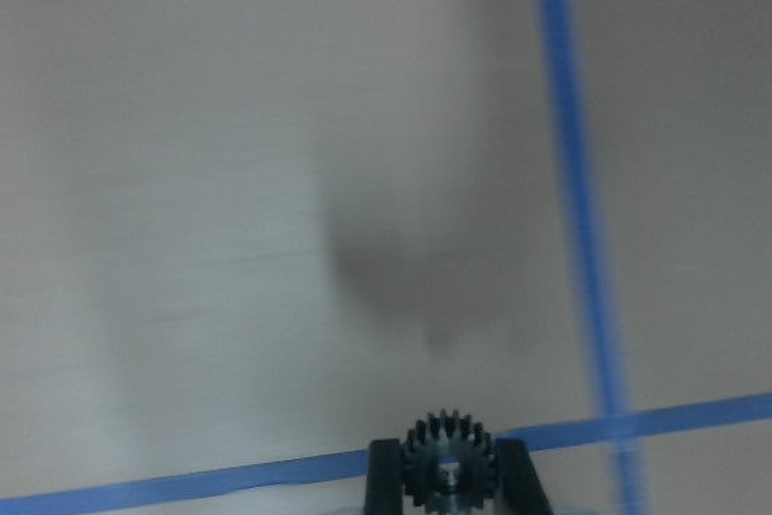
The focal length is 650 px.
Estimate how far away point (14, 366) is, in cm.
22.5
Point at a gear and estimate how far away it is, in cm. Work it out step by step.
Pixel: (446, 450)
Edges: (404, 466), (494, 461)
Size in the image = √((494 − 404)² + (466 − 461)²) = 90 px
Physical size ≈ 2.0 cm
Depth = focal length × physical size ÷ size in the image = 650 × 2.0 ÷ 90 = 14.4 cm
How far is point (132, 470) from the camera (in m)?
0.233
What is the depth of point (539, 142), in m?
0.219
